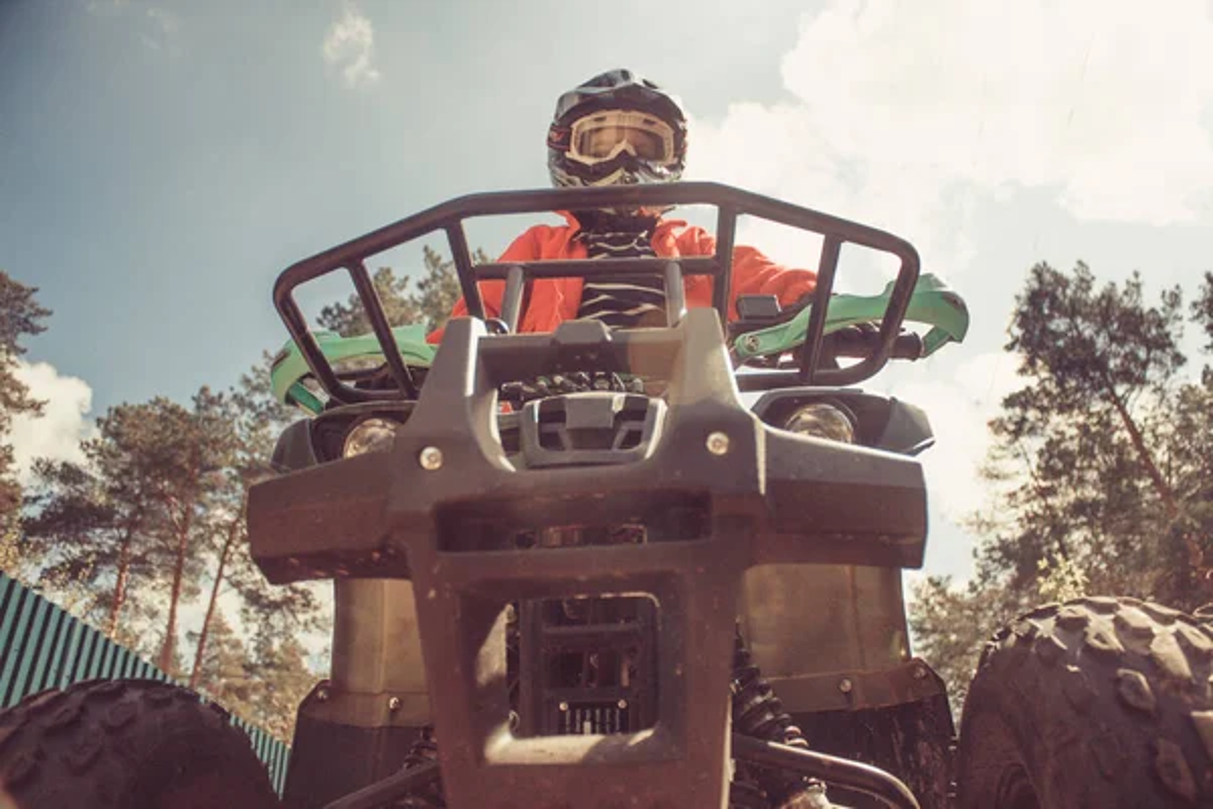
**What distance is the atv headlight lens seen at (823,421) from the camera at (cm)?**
150.3 centimeters from the camera.

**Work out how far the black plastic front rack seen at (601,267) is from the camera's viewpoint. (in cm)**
Roughly 151.6 centimeters from the viewpoint.

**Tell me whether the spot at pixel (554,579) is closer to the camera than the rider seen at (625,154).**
Yep

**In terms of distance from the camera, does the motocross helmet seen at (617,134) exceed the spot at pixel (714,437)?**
Yep

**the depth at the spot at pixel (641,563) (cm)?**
It's about 120.5 centimeters away.

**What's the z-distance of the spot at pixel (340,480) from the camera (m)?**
About 1.275 meters.

